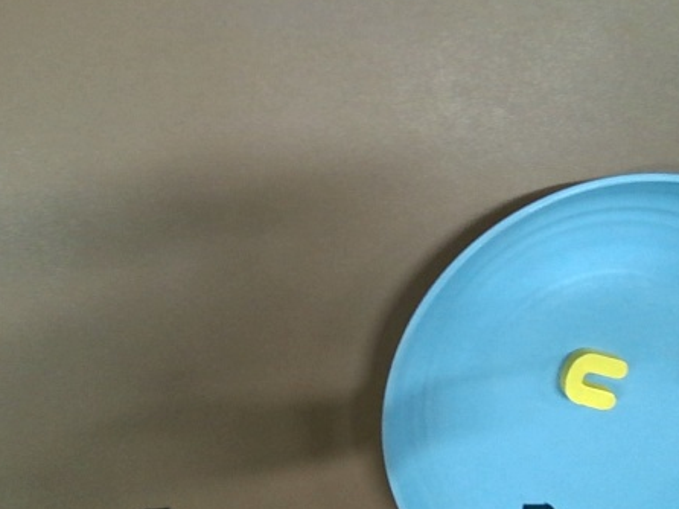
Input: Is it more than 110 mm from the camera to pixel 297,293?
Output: yep
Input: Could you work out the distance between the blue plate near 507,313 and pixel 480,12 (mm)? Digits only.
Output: 115
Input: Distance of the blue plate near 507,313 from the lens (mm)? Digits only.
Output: 235
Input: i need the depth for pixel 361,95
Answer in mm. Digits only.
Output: 229
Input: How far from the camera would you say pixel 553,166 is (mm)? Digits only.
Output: 229
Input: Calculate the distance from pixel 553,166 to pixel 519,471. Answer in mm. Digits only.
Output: 131
